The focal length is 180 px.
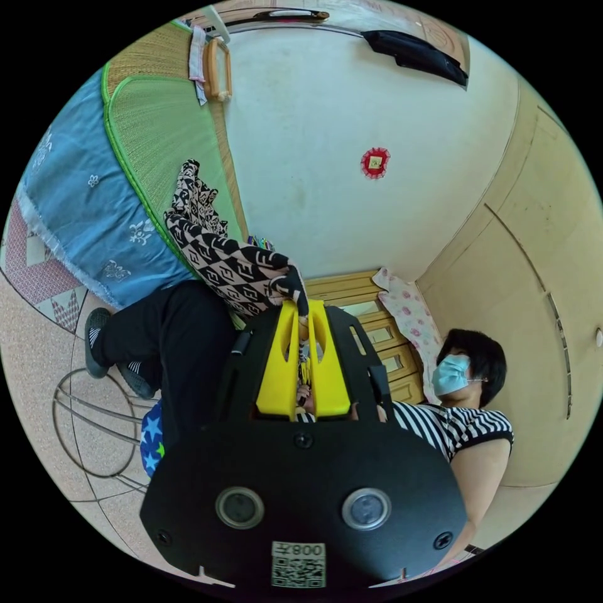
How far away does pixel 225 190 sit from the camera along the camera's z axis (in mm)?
941

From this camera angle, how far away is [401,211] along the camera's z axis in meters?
1.795

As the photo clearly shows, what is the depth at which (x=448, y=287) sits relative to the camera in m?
2.576

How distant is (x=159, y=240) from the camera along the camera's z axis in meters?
0.350

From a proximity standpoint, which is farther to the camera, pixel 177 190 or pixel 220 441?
pixel 177 190

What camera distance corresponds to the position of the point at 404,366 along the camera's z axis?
6.858 feet

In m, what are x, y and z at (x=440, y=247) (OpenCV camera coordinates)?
(2.451, -1.056, 2.520)

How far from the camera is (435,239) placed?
230.9 cm

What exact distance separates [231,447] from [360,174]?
6.342 ft

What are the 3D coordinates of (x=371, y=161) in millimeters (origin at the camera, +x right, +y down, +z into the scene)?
(620, -1346, 1230)

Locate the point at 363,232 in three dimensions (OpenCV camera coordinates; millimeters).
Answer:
(748, -936, 2035)

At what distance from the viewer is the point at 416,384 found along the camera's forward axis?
1.962 meters

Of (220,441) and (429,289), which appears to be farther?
(429,289)

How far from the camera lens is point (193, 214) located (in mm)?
457

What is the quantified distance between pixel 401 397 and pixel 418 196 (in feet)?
8.255

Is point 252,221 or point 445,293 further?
point 445,293

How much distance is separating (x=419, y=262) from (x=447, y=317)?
3.802 ft

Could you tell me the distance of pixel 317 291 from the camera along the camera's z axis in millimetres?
2563

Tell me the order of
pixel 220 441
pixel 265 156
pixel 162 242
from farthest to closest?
pixel 265 156, pixel 162 242, pixel 220 441

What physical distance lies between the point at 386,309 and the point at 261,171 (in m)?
2.348

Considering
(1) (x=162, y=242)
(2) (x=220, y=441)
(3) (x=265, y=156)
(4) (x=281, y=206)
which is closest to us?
(2) (x=220, y=441)

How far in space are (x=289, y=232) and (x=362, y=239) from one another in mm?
975

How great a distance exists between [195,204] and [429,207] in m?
2.550
